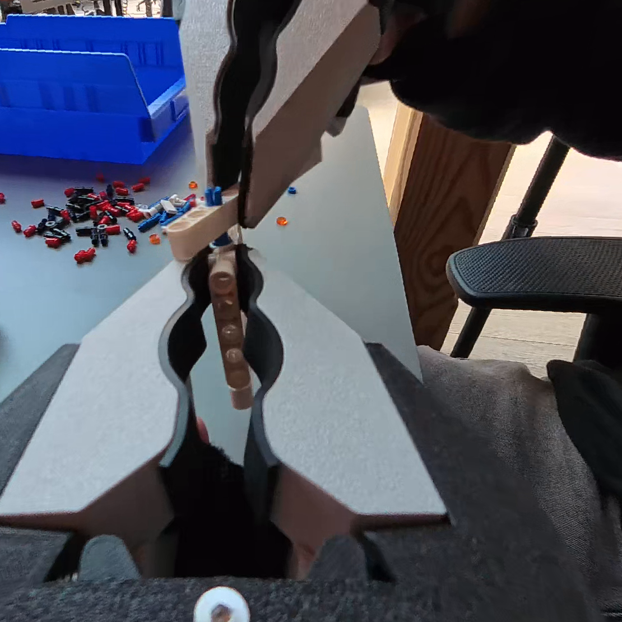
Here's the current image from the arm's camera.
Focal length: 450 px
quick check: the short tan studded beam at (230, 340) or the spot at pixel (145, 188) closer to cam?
the short tan studded beam at (230, 340)
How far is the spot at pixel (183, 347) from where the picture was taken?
about 9.8 cm
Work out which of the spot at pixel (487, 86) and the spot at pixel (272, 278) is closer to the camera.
the spot at pixel (272, 278)
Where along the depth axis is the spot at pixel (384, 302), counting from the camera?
about 29.7 cm
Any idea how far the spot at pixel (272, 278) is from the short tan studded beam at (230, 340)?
about 2.3 cm
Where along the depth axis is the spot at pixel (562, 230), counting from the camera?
about 199.7 cm
